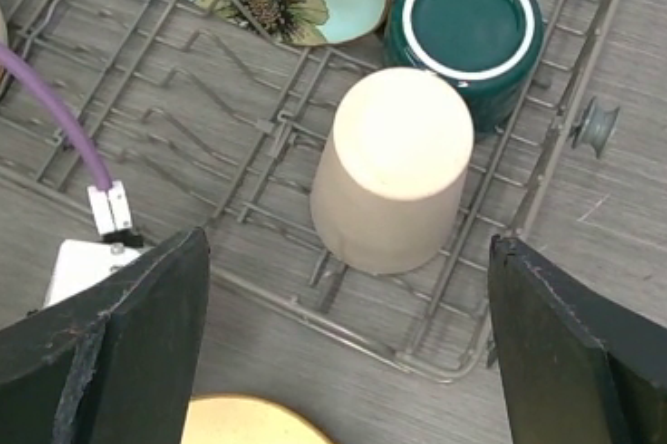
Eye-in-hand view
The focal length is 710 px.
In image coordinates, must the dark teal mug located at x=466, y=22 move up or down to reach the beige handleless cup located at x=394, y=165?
down
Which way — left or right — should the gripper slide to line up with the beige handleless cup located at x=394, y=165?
right
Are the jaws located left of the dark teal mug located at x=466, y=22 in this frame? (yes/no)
yes
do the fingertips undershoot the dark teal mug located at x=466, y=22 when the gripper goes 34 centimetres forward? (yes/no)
no
